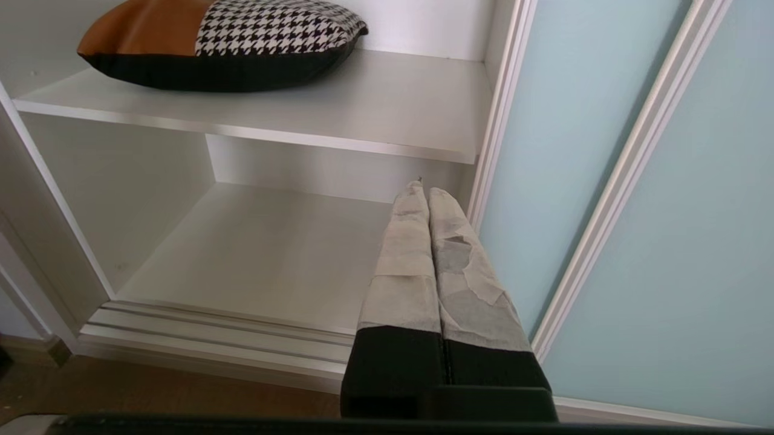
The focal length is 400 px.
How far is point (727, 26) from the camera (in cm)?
36.2
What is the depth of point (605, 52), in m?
0.410
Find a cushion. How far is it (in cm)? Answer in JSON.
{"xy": [224, 42], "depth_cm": 58.3}
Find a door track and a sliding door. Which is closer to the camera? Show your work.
Door track: pixel (217, 338), depth: about 81.1 cm
Sliding door: pixel (574, 181), depth: about 50.5 cm
Depths: 50.5 < 81.1
Closer: sliding door
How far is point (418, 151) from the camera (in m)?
0.555
